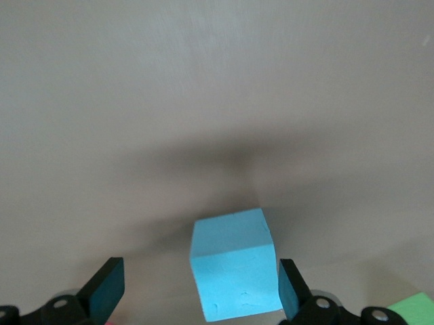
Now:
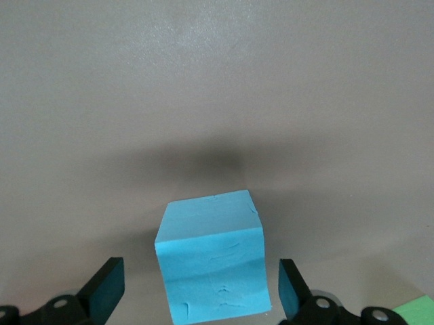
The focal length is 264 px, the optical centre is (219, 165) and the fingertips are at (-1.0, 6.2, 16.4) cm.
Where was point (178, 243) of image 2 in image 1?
[208, 258]
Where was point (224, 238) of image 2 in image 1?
[243, 253]
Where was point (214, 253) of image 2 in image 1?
[236, 265]
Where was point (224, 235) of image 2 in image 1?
[243, 251]
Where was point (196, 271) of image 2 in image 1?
[222, 279]
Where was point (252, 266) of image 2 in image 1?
[267, 274]
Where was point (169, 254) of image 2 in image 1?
[201, 267]
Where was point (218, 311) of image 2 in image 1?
[241, 309]
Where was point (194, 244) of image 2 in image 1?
[220, 259]
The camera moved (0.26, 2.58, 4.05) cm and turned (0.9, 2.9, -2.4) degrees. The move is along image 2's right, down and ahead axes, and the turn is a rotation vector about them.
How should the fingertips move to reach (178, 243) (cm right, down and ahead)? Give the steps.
In image 1: (208, 258)
Lens distortion: small
With the camera's turn undone = (208, 258) rotated by (-0.9, -2.9, 2.4) degrees = (190, 262)
Disparity in y = 262 - 243 = 19 px
Pixels from centre = 262 - 165 = 97 px
Depth = (focal length × move down - pixels from centre × move ahead) / disparity = (264 × 2.58 - 97 × 4.05) / 19 = (681.12 - 392.85) / 19 = 288.27 / 19 = 15.2 cm
Right of the camera = (x - centre x) × depth / focal length = (178 - 219) × 15.2 / 264 = -2.4 cm
Down from the camera = (y - centre y) × depth / focal length = (243 - 165) × 15.2 / 264 = 4.5 cm
From the fingertips = (right, down, depth) - fingertips = (-2.4, 4.5, 15.2) - (-1.0, 6.2, 16.4) = (-1.4, -1.7, -1.2) cm
If I closed now, would that point be between the fingertips? no
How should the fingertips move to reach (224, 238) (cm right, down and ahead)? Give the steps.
In image 1: (243, 253)
Lens distortion: small
With the camera's turn undone = (243, 253) rotated by (-0.9, -2.9, 2.4) degrees = (226, 258)
Disparity in y = 258 - 238 = 20 px
Pixels from centre = 258 - 165 = 93 px
Depth = (focal length × move down - pixels from centre × move ahead) / disparity = (264 × 2.58 - 93 × 4.05) / 20 = (681.12 - 376.65) / 20 = 304.47 / 20 = 15.2 cm
Right of the camera = (x - centre x) × depth / focal length = (224 - 219) × 15.2 / 264 = 0.3 cm
Down from the camera = (y - centre y) × depth / focal length = (238 - 165) × 15.2 / 264 = 4.2 cm
From the fingertips = (right, down, depth) - fingertips = (0.3, 4.2, 15.2) - (-1.0, 6.2, 16.4) = (1.3, -2.0, -1.2) cm
If I closed now, would that point be between the fingertips? no
